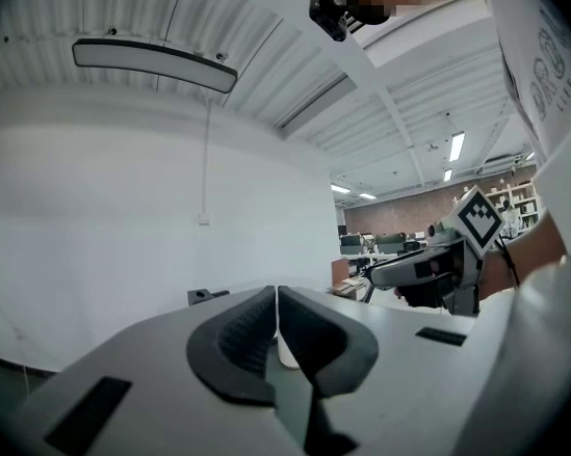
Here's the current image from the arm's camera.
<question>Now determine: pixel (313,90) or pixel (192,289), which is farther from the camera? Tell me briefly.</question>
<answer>pixel (313,90)</answer>
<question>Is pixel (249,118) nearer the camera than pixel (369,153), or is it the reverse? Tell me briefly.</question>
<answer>Pixel (249,118) is the nearer one.</answer>
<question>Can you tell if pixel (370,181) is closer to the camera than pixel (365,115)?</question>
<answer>no</answer>
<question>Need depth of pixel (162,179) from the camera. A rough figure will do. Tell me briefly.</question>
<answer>It's 1.0 m away.</answer>
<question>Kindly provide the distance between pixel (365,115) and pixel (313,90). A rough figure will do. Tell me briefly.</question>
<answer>They're about 0.9 m apart.</answer>
